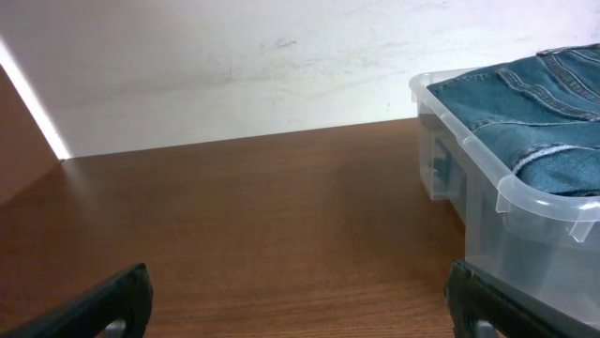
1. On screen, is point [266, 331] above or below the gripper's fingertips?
Below.
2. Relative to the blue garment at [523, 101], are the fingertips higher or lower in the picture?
Lower.
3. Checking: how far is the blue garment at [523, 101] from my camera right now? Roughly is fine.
11 inches.
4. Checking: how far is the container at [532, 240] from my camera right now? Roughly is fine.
7 inches.
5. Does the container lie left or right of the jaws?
Right.
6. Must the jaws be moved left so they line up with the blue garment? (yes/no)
No.
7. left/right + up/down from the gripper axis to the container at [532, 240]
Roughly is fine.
Right 6 inches and down 2 inches.
